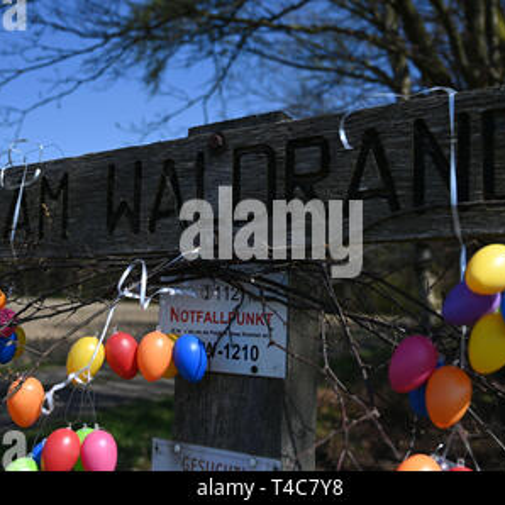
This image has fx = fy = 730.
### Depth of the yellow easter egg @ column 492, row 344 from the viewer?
64.2 cm

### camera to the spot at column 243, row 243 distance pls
81.9 cm

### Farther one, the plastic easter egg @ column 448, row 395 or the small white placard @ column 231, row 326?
the small white placard

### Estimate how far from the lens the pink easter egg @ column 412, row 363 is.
68.1 cm

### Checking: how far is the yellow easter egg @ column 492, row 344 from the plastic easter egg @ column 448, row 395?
6.3 cm

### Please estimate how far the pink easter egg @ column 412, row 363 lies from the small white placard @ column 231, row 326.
26.8 cm

